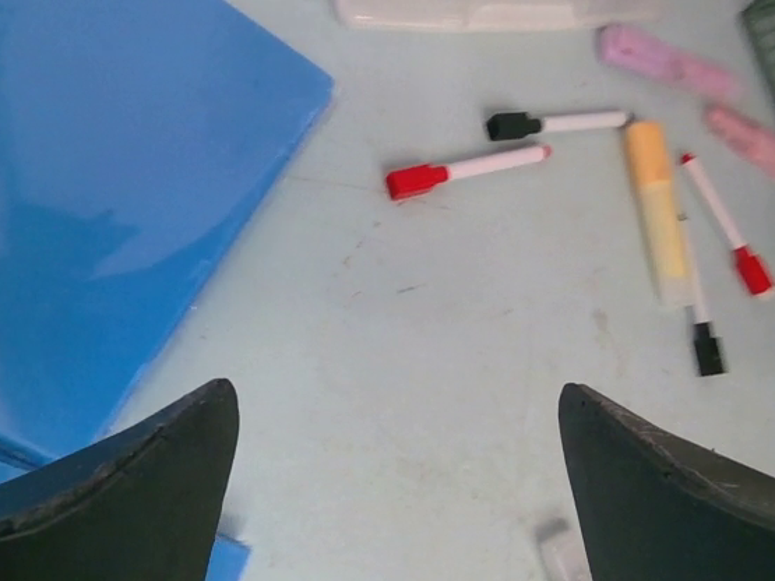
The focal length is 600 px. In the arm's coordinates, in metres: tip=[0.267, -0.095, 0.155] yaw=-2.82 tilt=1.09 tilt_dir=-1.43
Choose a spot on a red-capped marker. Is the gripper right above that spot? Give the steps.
Red-capped marker: pixel (412, 180)
Where the gripper would land: (297, 416)
Gap right in the image ≈ 0.055 m
Gap up in the image ≈ 0.122 m
Image right, in the arm's axes = (cos(yaw), sin(yaw)) = (cos(-2.82), sin(-2.82)) = (-0.949, -0.316)
Image up, in the arm's axes = (-sin(yaw), cos(yaw)) = (0.316, -0.949)
Move = gap right · image right + gap up · image up = 0.055 · (-0.949, -0.316) + 0.122 · (0.316, -0.949) = (-0.014, -0.133) m
New position = tip + move = (0.267, -0.095) + (-0.014, -0.133) = (0.253, -0.228) m
Length of the move = √((-0.014)² + (-0.133)²) = 0.134 m
Lined up (within 0.02 m)? 0.134 ≥ 0.02, so no
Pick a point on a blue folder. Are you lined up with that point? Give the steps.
Blue folder: pixel (55, 136)
Where the gripper would land: (297, 416)
Gap right in the image ≈ -0.113 m
Gap up in the image ≈ 0.122 m
Image right, in the arm's axes = (cos(yaw), sin(yaw)) = (cos(-2.82), sin(-2.82)) = (-0.949, -0.316)
Image up, in the arm's axes = (-sin(yaw), cos(yaw)) = (0.316, -0.949)
Move = gap right · image right + gap up · image up = -0.113 · (-0.949, -0.316) + 0.122 · (0.316, -0.949) = (0.146, -0.080) m
New position = tip + move = (0.267, -0.095) + (0.146, -0.080) = (0.413, -0.175) m
Length of the move = √(0.146² + (-0.080)²) = 0.166 m
Lined up (within 0.02 m)? 0.166 ≥ 0.02, so no
